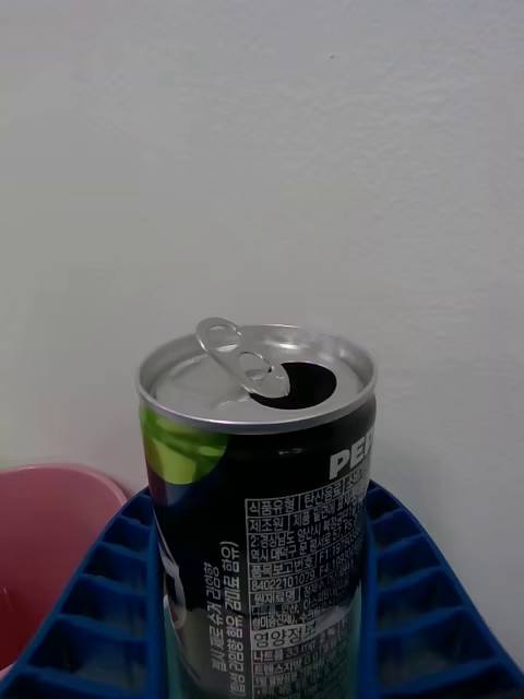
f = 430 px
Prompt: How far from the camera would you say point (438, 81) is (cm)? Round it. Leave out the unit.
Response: 16

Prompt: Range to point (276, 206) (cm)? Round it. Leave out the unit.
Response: 20

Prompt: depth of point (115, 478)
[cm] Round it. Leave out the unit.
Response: 30

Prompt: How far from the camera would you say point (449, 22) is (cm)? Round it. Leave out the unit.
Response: 16

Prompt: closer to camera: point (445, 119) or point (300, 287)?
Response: point (445, 119)

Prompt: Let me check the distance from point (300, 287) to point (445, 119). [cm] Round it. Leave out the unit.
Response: 9

